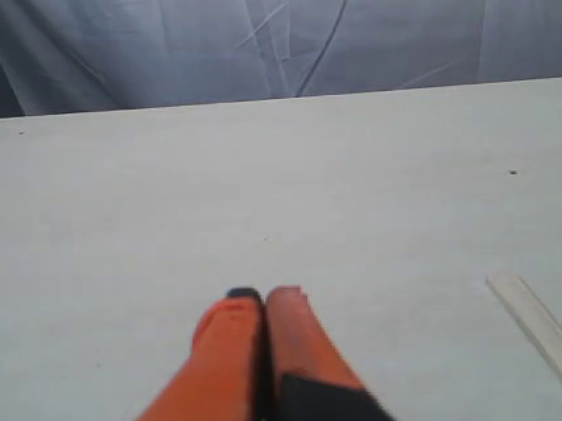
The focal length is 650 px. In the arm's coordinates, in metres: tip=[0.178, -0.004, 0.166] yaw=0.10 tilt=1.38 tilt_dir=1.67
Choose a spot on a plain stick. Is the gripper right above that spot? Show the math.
Plain stick: at (554, 342)
Where the gripper would land: below the picture
Gap right in the picture ~ 0.162 m
Gap up in the picture ~ 0.176 m
Picture right, in the arm's axes = (cos(yaw), sin(yaw)) = (cos(0.10), sin(0.10)) = (0.995, 0.100)
Picture up, in the arm's axes = (-sin(yaw), cos(yaw)) = (-0.100, 0.995)
Move = gap right * picture right + gap up * picture up = 0.162 * (0.995, 0.100) + 0.176 * (-0.100, 0.995) = (0.144, 0.191) m
Goal = tip + move = (0.178, -0.004) + (0.144, 0.191) = (0.322, 0.187) m
Distance to move = sqrt(0.144**2 + 0.191**2) = 0.239 m
Lined up (within 0.02 m)? 0.239 >= 0.02, so no
